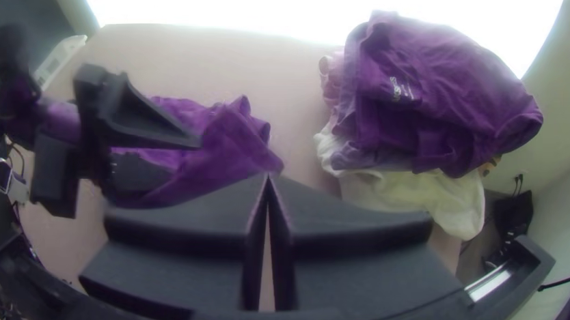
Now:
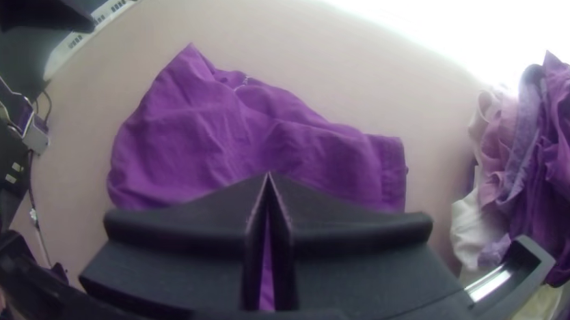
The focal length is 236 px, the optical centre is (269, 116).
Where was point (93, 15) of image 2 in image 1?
[34, 76]
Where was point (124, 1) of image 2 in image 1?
[57, 61]
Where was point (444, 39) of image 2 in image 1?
[309, 27]
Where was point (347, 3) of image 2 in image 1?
[229, 22]
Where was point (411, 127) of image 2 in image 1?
[279, 98]
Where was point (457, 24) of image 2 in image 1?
[322, 10]
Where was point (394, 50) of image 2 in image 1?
[264, 49]
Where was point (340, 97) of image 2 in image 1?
[225, 93]
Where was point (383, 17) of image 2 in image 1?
[256, 26]
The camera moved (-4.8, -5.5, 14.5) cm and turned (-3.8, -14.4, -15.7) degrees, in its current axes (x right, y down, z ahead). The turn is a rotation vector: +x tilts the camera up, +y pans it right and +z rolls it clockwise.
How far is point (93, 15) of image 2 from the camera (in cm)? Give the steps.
Match in image 1: (34, 76)
Lens distortion: too large to triangulate
Estimated depth ≈ 79.3 cm
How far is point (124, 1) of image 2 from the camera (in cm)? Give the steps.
Match in image 1: (57, 61)
Lens distortion: too large to triangulate
Estimated depth ≈ 86.9 cm
